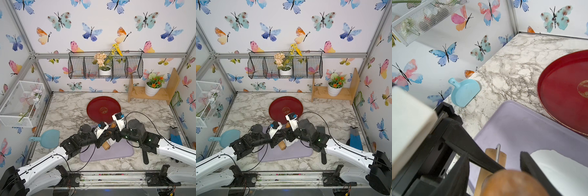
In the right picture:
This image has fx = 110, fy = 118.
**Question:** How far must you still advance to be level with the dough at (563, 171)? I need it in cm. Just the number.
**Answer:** 9.0

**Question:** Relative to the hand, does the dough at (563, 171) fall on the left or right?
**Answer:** right

